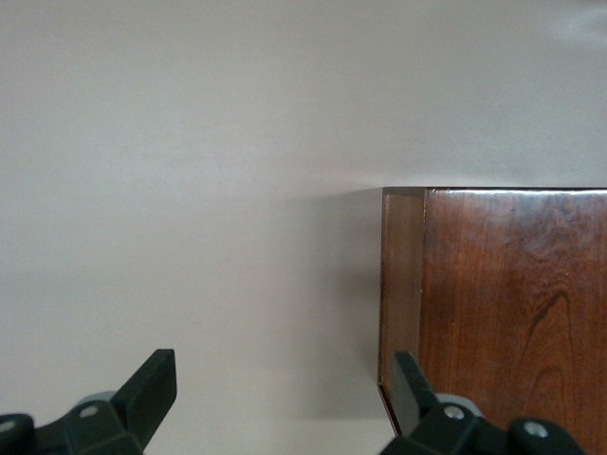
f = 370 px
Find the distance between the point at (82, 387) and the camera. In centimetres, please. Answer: 63.3 cm
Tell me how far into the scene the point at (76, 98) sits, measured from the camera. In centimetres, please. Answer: 57.9 cm
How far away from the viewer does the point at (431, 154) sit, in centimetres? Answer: 59.4 cm
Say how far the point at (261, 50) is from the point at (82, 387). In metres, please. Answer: 0.643 m
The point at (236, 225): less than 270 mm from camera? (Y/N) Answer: N
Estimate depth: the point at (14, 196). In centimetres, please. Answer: 59.5 cm
